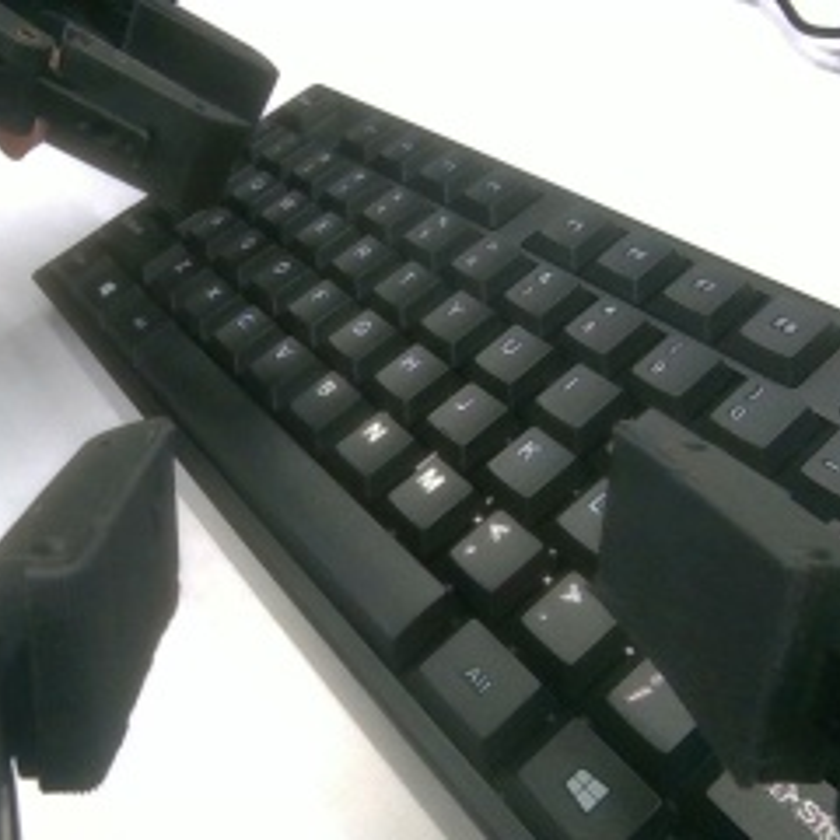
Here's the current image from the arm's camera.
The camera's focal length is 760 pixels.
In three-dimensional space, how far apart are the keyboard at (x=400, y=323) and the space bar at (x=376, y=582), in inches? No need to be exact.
about 3 inches
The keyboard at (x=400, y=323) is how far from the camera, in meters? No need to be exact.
about 0.19 meters
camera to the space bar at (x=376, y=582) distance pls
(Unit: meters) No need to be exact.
about 0.15 meters
